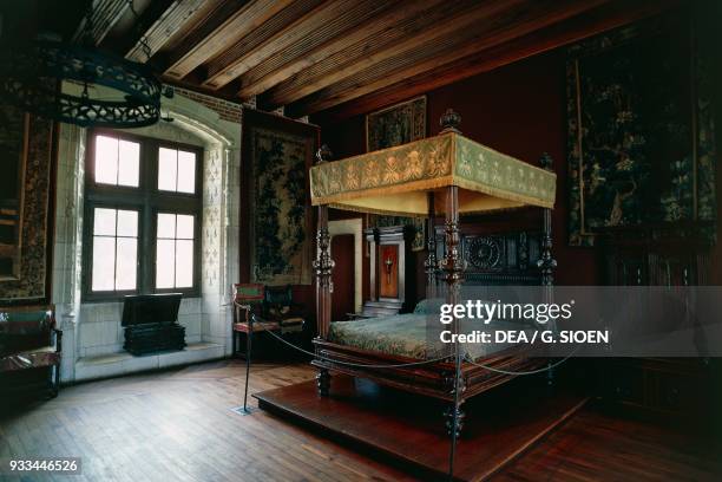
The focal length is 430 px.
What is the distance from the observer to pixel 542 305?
453cm

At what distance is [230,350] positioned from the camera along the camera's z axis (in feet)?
20.6

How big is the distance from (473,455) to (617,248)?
264 centimetres

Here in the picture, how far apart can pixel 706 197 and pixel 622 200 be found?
66 cm

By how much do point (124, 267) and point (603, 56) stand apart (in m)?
6.21

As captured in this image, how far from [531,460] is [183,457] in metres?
2.43

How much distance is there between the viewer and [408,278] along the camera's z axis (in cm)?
610

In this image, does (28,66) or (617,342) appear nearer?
(28,66)

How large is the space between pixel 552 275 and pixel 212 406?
372 cm

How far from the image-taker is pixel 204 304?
6.46m

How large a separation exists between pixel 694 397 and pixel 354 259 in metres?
5.27

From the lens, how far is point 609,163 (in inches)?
173

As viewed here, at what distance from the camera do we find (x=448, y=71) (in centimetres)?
563

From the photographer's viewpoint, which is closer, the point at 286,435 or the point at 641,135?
the point at 286,435

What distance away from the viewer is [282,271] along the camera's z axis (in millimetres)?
6941

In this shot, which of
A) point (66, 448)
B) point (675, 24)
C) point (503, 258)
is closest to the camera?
point (66, 448)

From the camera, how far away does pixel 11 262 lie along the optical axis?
4508 mm

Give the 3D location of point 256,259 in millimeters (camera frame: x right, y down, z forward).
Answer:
(-1615, 283, 6637)

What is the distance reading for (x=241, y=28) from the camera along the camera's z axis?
15.0 feet

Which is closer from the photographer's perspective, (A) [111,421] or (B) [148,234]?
(A) [111,421]

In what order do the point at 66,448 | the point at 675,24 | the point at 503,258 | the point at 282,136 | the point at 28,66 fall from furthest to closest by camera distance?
the point at 282,136 > the point at 503,258 > the point at 675,24 > the point at 66,448 > the point at 28,66

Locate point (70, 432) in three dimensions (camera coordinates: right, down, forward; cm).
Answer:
(-235, 155, 347)

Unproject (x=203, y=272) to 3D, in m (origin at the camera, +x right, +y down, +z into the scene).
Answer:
(-2.38, 0.47, 6.47)
